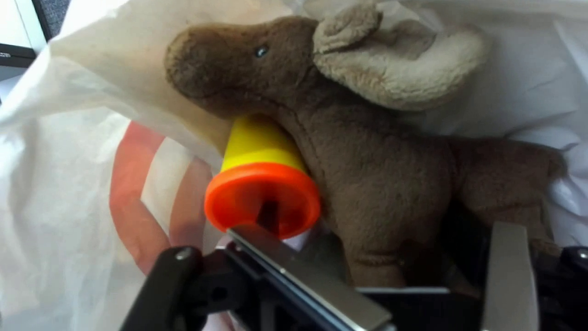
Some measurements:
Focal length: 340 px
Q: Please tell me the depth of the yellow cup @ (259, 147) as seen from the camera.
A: 5.5 inches
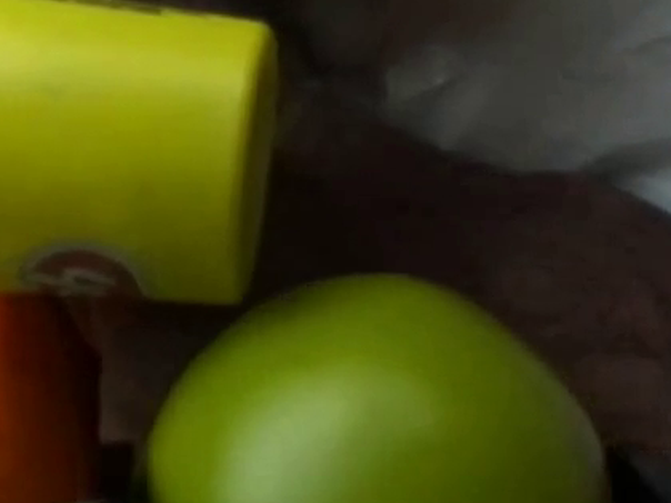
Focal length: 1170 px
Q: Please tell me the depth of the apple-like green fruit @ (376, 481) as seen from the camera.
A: 5.3 inches
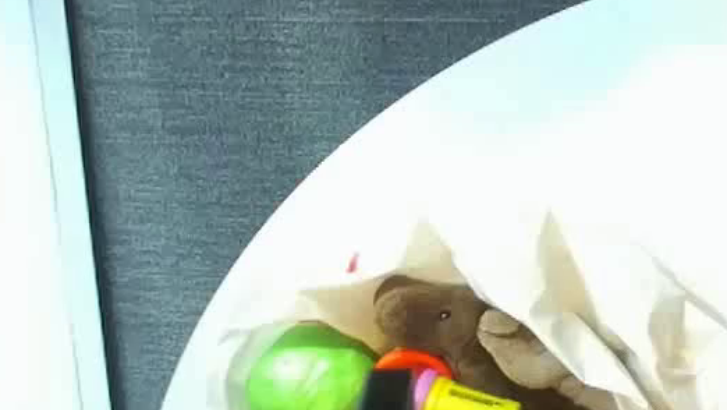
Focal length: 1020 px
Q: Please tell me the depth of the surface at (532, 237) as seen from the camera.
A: 21.3 inches
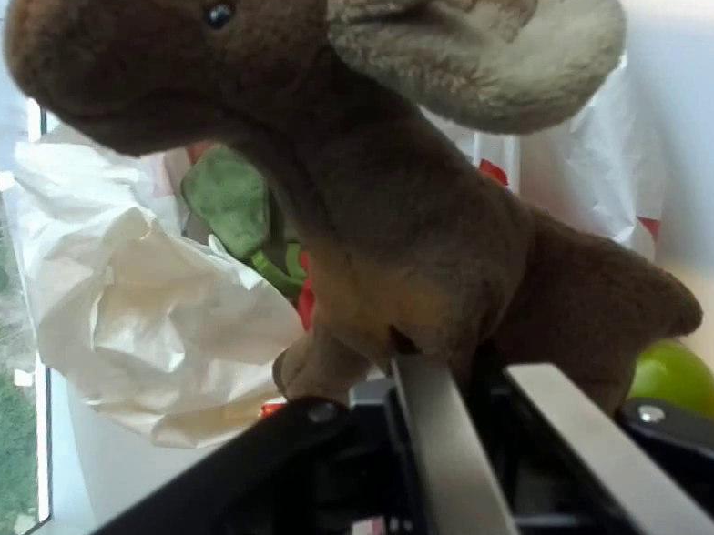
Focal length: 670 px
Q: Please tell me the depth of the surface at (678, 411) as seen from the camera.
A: 4.9 inches
